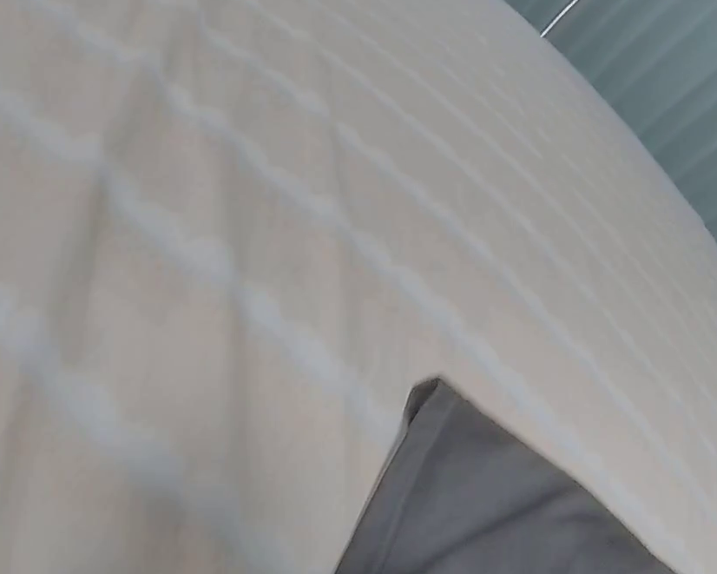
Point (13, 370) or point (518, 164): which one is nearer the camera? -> Point (13, 370).
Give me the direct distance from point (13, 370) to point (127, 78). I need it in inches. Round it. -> 7 inches.
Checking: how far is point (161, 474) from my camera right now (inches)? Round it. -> 5 inches.
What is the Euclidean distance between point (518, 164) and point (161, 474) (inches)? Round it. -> 16 inches.
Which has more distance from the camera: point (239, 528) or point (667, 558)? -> Point (667, 558).
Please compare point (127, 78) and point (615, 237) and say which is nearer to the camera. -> Point (127, 78).
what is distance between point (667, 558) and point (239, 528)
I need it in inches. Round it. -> 12 inches.
